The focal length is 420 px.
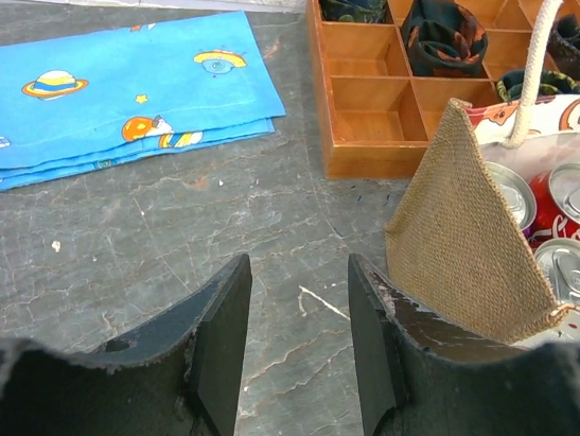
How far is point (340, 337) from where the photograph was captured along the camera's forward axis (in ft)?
1.028

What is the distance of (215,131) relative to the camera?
405mm

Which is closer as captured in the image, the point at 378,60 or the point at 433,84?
the point at 433,84

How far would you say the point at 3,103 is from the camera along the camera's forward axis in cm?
39.8

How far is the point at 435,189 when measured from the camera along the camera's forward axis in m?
0.261

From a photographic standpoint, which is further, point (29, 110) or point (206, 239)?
point (29, 110)

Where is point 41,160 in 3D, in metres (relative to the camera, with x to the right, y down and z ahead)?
(-0.220, -0.051, 0.370)

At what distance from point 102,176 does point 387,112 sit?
11.31 inches

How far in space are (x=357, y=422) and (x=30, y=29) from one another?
0.525 metres

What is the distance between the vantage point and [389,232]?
351mm

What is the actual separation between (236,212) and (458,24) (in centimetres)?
30.8

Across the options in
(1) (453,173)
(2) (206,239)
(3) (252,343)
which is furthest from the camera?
(2) (206,239)

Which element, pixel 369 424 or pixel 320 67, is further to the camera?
pixel 320 67

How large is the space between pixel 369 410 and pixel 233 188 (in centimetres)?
29.5

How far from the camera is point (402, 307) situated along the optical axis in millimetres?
95

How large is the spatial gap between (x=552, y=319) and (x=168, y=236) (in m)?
0.279

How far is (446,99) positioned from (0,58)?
460 millimetres

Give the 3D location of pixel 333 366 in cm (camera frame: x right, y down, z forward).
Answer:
(3.2, 10.8, 30.3)

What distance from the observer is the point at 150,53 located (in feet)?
1.461

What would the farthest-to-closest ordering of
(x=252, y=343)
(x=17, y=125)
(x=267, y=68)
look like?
(x=267, y=68), (x=17, y=125), (x=252, y=343)

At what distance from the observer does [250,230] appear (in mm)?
356

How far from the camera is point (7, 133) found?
14.98 inches

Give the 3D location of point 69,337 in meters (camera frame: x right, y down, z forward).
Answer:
(-0.159, 0.086, 0.303)
